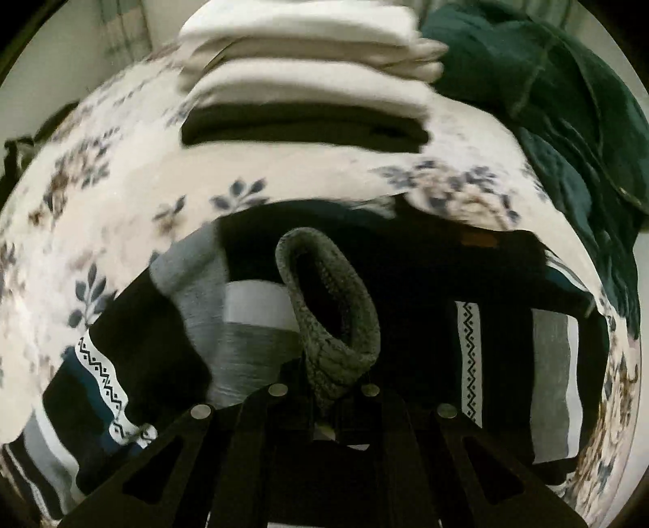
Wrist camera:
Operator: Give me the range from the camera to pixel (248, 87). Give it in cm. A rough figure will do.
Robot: Pixel (248, 87) sits about 19 centimeters away.
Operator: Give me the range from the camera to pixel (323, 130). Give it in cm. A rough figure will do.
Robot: Pixel (323, 130) sits about 22 centimeters away.
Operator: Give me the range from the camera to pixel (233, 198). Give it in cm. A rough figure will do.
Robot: Pixel (233, 198) sits about 17 centimeters away.
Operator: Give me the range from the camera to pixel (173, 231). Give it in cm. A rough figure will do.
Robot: Pixel (173, 231) sits about 16 centimeters away.
